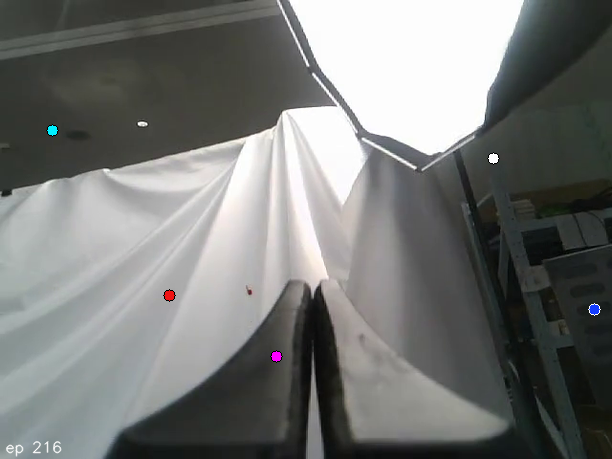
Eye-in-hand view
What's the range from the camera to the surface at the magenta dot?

Around 8 cm.

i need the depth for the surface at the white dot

Around 335 cm.

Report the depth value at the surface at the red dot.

Around 101 cm.

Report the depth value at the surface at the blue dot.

Around 97 cm.

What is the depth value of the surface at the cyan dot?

Around 355 cm.

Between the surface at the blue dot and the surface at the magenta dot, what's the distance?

Around 108 cm.

